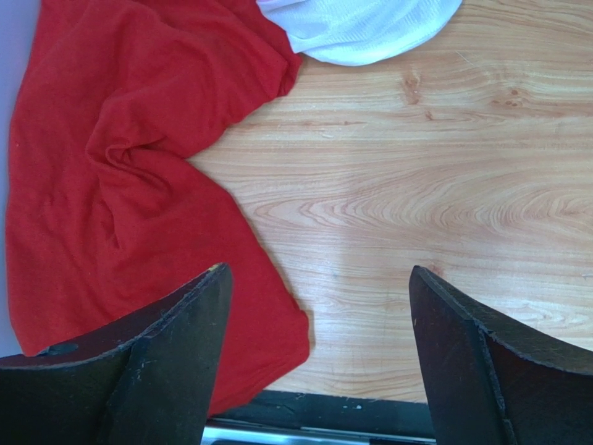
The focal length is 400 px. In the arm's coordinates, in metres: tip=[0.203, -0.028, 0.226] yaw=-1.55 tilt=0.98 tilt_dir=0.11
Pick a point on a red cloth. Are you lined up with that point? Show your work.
Red cloth: at (151, 70)
Spot straight below the gripper: (355, 272)
Gap right in the picture ≈ -0.183 m
Gap up in the picture ≈ 0.182 m
Picture right, in the arm's axes = (cos(yaw), sin(yaw)) = (cos(-1.55), sin(-1.55)) = (0.021, -1.000)
Picture up, in the arm's axes = (-sin(yaw), cos(yaw)) = (1.000, 0.021)
Move = gap right · picture right + gap up · picture up = -0.183 · (0.021, -1.000) + 0.182 · (1.000, 0.021) = (0.178, 0.187) m
New position = tip + move = (0.203, -0.028) + (0.178, 0.187) = (0.381, 0.159) m
Distance to move = √(0.178² + 0.187²) = 0.258 m
Lined up (within 0.02 m)? 0.258 ≥ 0.02, so no
